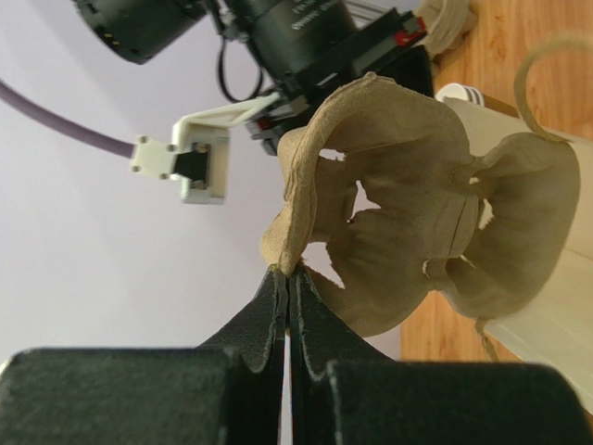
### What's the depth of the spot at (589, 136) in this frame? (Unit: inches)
19.6 in.

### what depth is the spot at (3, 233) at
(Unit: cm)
63.6 cm.

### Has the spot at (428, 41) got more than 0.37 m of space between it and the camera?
Yes.

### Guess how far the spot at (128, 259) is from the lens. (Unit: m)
0.687 m.

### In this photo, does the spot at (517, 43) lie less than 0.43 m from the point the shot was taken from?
No.

